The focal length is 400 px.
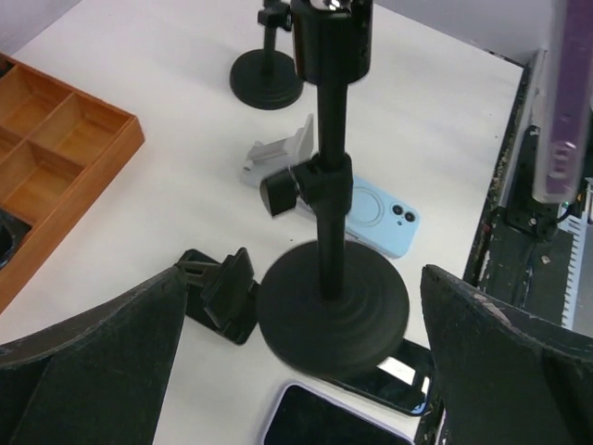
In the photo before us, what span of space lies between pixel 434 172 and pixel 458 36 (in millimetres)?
369

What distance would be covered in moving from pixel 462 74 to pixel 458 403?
682 mm

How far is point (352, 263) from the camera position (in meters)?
0.313

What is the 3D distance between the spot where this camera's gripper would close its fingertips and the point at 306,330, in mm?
150

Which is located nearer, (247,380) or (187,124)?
(247,380)

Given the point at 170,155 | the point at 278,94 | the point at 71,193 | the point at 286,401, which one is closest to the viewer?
the point at 286,401

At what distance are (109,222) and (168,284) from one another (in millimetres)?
403

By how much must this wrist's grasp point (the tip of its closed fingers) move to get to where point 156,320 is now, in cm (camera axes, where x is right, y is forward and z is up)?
(-4.3, -3.1, -1.0)

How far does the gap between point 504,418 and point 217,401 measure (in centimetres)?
37.9

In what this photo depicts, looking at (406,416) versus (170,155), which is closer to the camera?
(406,416)

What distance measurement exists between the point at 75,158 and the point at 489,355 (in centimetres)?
54.6

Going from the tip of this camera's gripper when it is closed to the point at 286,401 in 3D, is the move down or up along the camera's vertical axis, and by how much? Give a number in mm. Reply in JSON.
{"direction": "down", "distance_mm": 165}

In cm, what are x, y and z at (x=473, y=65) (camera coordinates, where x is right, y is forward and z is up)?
(30.7, 68.6, 27.3)

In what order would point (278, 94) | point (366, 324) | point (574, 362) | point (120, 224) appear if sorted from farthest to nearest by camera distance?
point (278, 94) → point (120, 224) → point (366, 324) → point (574, 362)

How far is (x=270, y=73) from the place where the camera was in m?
0.598

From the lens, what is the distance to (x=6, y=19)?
565mm

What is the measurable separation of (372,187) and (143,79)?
36.8 centimetres

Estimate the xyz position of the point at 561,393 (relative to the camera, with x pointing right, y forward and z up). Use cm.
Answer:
(4.4, 6.5, -2.9)

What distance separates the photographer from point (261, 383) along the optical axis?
0.424 meters

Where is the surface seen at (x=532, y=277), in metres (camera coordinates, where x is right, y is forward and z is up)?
(0.309, 0.513, -0.072)

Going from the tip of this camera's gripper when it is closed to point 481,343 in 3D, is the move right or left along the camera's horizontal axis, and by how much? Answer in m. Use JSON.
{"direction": "right", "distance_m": 0.043}

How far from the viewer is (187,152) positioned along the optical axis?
1.778 ft

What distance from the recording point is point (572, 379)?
2.45 inches

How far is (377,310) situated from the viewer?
0.290 m

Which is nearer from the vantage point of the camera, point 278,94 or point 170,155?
point 170,155

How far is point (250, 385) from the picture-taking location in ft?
1.387

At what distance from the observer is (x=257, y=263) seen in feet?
1.587
